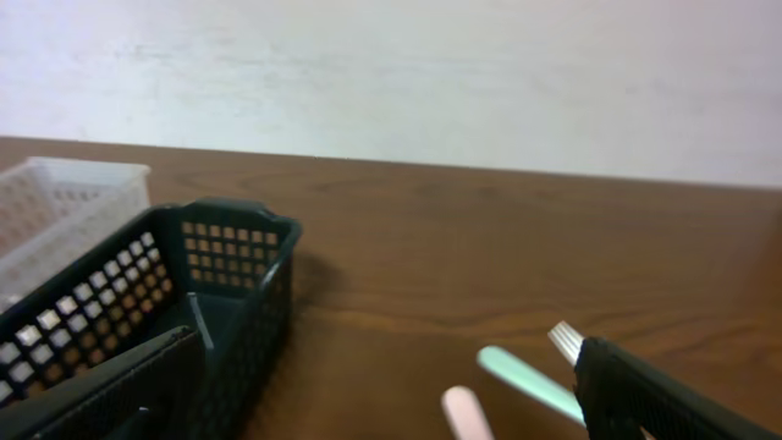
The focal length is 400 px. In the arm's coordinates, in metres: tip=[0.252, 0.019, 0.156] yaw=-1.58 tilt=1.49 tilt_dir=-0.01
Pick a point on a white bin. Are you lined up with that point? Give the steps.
White bin: pixel (69, 199)
Spot straight below the gripper: below the picture
Error right in the picture ~ -0.303 m
Error up in the picture ~ 0.264 m
Picture right, in the arm's axes = (cos(yaw), sin(yaw)) = (cos(-1.58), sin(-1.58)) = (-0.009, -1.000)
Picture up, in the arm's axes = (-sin(yaw), cos(yaw)) = (1.000, -0.009)
Move = error right * picture right + error up * picture up = -0.303 * (-0.009, -1.000) + 0.264 * (1.000, -0.009) = (0.267, 0.301) m
Target = tip + move = (0.252, 0.019) + (0.267, 0.301) = (0.519, 0.320) m
Length of the move = sqrt(0.267**2 + 0.301**2) = 0.402 m
Lined up (within 0.02 m)? 0.402 >= 0.02, so no
